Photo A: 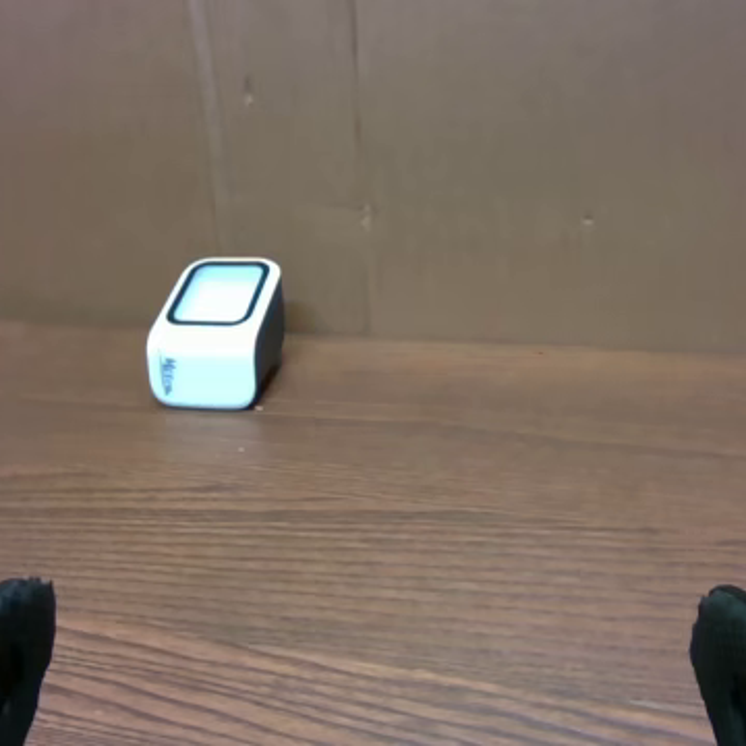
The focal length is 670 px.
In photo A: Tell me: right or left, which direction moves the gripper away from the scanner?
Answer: Right
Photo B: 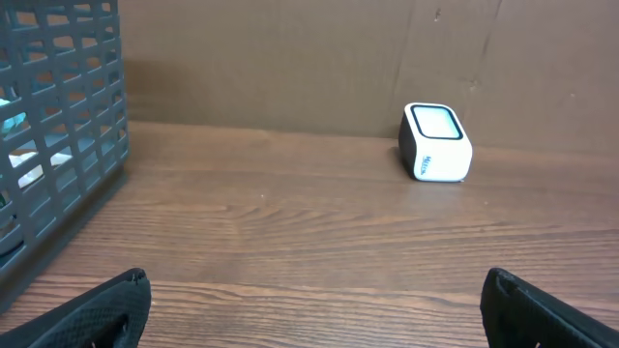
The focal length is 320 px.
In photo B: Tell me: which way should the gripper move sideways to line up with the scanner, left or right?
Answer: Right
